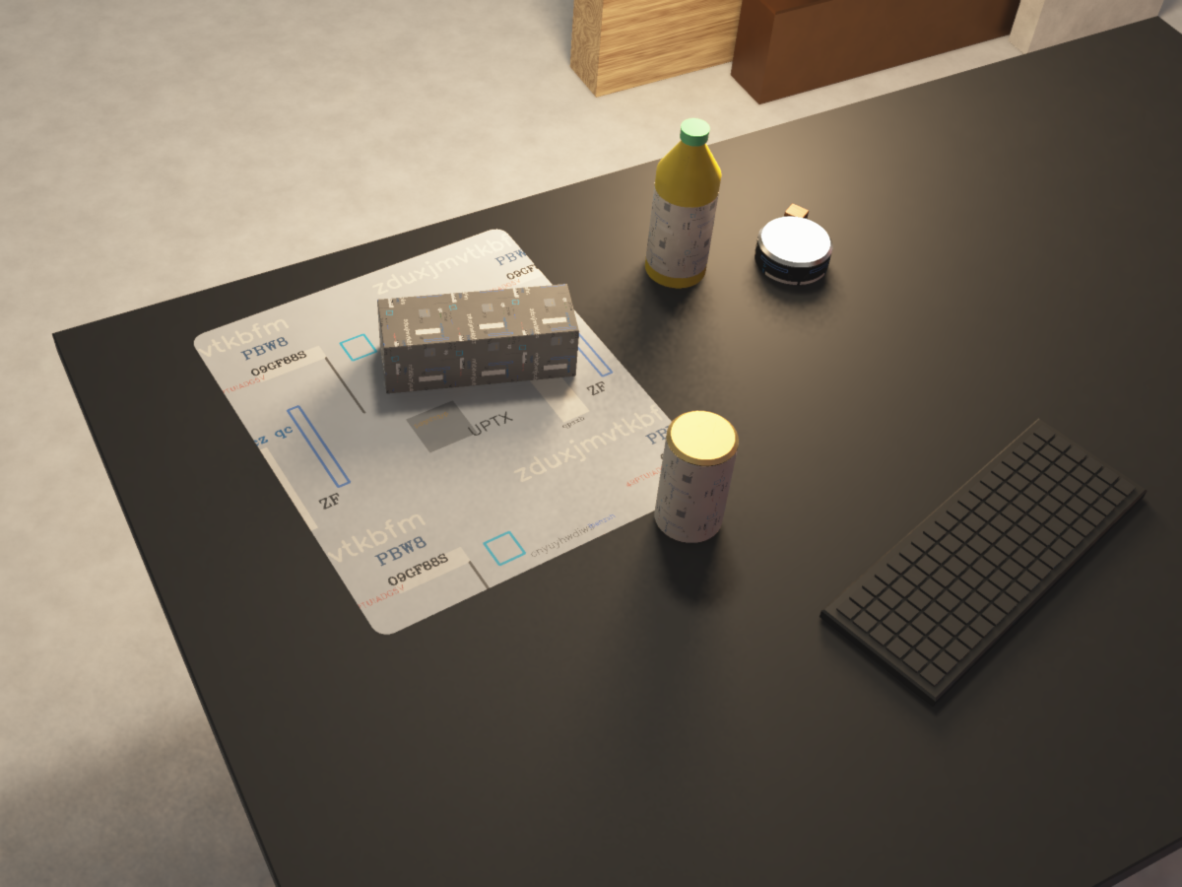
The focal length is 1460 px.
Input: What's the length of the vector from the bottle near (x=684, y=209) to the box near (x=478, y=338)?
[A] 0.05 m
[B] 0.09 m
[C] 0.15 m
[D] 0.27 m
Output: D
Input: What is the depth value of the spot at (x=799, y=247)?
[A] 0.67 m
[B] 1.64 m
[C] 1.05 m
[D] 0.43 m
Output: B
Input: So how far away from us is the bottle near (x=684, y=209) in this picture?
[A] 0.46 m
[B] 1.03 m
[C] 1.55 m
[D] 0.69 m
Output: C
Input: From the camera, how far is the box near (x=478, y=338)?
[A] 3.73 m
[B] 0.92 m
[C] 2.34 m
[D] 1.46 m
Output: D
Input: Estimate how far from the lens the spot at (x=538, y=277) is.
[A] 1.63 m
[B] 1.10 m
Output: A
Input: What's farther from the viewpoint: the spot at (x=48, y=554) or the can near (x=793, y=250)?
[A] the can near (x=793, y=250)
[B] the spot at (x=48, y=554)
Output: B
